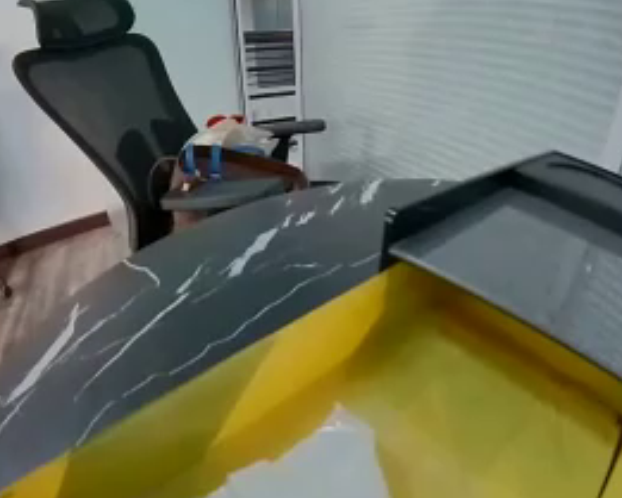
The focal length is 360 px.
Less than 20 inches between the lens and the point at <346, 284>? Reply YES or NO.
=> YES
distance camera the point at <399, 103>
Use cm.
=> Looks like 85.3 centimetres.
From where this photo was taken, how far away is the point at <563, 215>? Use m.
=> Its depth is about 0.210 metres.
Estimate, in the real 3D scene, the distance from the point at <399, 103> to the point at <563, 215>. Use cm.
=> My estimate is 72.0 centimetres.
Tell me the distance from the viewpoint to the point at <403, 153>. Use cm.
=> Approximately 88.1 centimetres.
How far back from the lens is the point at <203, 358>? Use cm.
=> Roughly 19.2 centimetres from the viewpoint.
